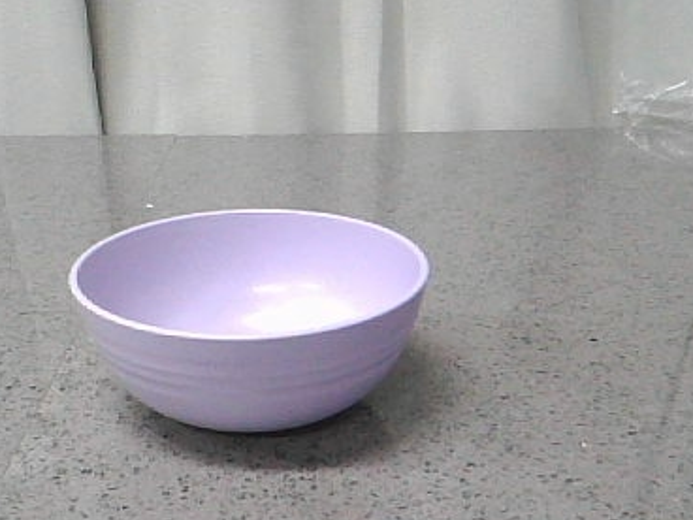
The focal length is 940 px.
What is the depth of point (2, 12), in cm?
76.1
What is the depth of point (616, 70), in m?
0.805
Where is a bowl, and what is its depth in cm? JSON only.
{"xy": [243, 321], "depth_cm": 41.0}
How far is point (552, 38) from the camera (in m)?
0.777
